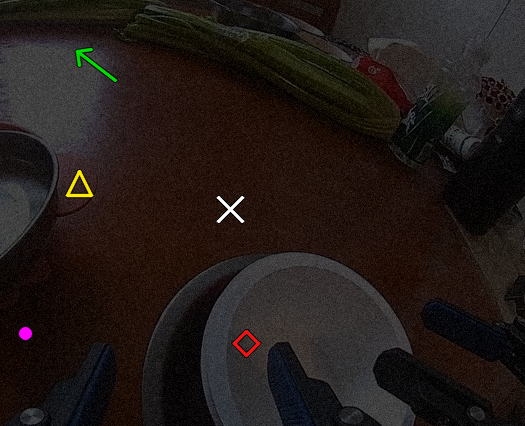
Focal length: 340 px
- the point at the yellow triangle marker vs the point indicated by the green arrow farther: The point indicated by the green arrow
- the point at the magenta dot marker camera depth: 13.2 cm
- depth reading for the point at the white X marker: 25.3 cm
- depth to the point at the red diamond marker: 15.8 cm
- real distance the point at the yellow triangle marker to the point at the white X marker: 11.5 cm
